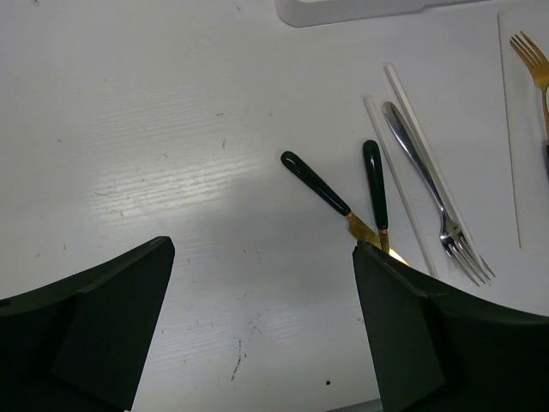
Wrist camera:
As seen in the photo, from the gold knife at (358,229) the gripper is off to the left.
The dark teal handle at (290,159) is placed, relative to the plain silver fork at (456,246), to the left in this shot.
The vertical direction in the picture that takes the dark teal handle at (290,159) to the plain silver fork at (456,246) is down.
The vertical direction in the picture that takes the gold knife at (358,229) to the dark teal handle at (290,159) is up.
